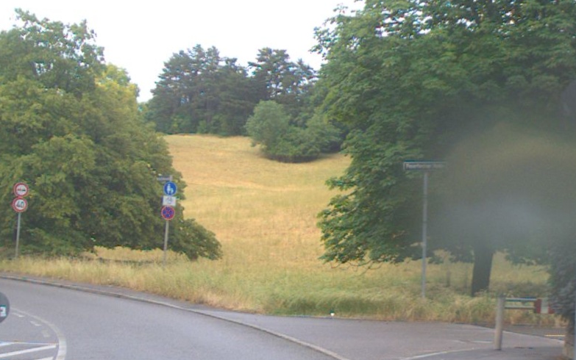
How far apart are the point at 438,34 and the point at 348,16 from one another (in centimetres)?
664

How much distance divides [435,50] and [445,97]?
4.81 ft

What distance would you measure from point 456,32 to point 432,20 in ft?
8.09

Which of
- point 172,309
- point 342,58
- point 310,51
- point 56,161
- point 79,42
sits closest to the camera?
point 172,309

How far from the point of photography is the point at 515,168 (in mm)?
31774

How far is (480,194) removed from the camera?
33.2m

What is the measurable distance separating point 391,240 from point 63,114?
30.4 metres

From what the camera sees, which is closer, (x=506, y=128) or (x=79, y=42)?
(x=506, y=128)

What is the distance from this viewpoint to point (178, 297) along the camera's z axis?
35.9 m

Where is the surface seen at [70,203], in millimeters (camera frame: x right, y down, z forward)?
(-9946, 1068, 56240)

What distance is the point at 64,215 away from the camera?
55.7m

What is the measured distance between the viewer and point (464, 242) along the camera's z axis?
34040mm

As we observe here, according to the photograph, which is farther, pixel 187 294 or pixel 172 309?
pixel 187 294

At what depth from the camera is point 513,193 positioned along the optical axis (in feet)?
112

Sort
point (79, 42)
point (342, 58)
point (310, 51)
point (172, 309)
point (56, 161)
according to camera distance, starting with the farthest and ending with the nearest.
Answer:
point (79, 42) > point (56, 161) > point (310, 51) > point (342, 58) > point (172, 309)

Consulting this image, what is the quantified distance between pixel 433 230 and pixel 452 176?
3640 mm

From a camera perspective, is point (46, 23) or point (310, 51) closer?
point (310, 51)

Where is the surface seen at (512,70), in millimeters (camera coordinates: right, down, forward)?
(6170, -2898, 32520)

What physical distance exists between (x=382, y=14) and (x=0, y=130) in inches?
1155

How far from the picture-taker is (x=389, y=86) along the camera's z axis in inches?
1311

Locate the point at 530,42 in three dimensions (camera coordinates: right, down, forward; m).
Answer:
(6.93, -3.74, 33.76)

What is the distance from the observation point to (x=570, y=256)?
1599 centimetres

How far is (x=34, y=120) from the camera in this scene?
5705 centimetres
